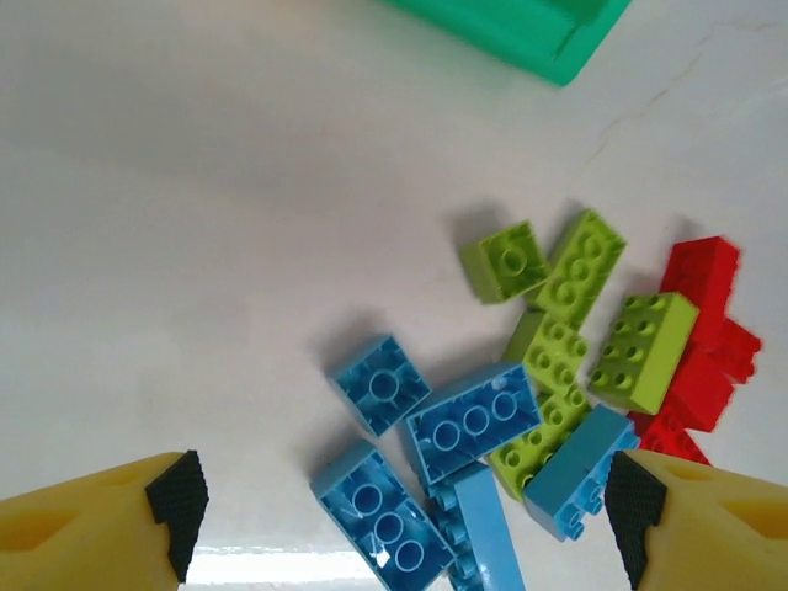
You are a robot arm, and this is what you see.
Prompt: From which side of the photo should a sideways-moving cover start so that the lime green brick located at (633, 372) stays visible longer than the light blue hollow plastic brick located at (360, 491), left or right?
Response: left

Prompt: Is this statement true or false: the lime green brick located at (633, 372) is not to the left of the light blue hollow plastic brick located at (360, 491)?
Response: true

